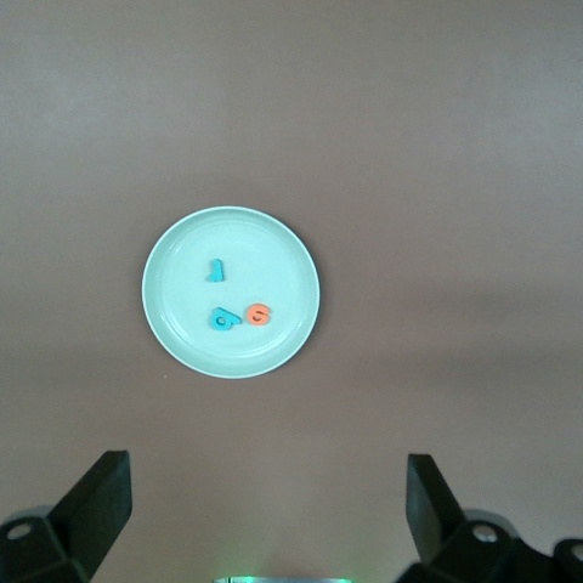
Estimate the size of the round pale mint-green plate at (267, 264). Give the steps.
Real span ~ 19.8 cm
Edges: (142, 292), (318, 292)
Span in the image = 318 - 142 = 176 px
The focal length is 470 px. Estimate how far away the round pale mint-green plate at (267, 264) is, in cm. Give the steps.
Distance = focal length * real span / span in the image = 470 * 19.8 / 176 = 52.9 cm
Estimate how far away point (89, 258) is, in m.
0.542
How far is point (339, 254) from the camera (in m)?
0.543
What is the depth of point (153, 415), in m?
0.590
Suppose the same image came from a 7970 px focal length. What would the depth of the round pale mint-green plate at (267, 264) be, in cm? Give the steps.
Distance = focal length * real span / span in the image = 7970 * 19.8 / 176 = 896.6 cm
